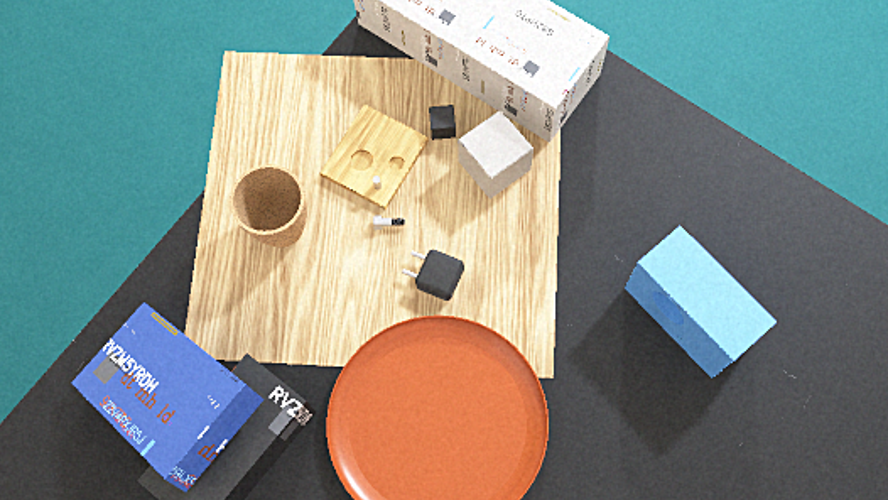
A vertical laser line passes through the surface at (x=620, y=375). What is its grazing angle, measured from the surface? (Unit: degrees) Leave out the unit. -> 90
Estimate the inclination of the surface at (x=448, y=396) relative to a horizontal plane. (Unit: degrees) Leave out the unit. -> 0
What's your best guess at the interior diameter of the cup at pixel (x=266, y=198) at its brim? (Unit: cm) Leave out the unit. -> 5.9
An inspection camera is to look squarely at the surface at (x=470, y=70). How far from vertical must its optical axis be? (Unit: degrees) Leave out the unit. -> 90
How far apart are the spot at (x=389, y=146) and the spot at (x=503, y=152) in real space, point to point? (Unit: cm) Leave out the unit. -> 11.7
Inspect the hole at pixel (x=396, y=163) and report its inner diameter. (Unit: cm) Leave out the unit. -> 1.5
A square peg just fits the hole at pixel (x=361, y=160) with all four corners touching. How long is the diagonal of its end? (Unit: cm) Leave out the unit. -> 2.2
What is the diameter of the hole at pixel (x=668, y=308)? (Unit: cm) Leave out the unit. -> 3.7
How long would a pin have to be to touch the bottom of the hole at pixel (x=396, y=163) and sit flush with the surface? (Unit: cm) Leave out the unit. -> 0.6
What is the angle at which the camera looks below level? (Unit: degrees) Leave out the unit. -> 71
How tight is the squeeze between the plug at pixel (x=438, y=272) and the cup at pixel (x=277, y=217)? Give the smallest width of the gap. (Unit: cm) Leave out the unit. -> 9.7
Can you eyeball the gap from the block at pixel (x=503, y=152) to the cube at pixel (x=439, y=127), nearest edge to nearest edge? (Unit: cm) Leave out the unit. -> 2.1
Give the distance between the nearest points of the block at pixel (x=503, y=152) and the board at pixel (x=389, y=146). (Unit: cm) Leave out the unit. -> 3.5
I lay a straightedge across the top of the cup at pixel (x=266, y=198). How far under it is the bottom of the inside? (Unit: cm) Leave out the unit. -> 6.1
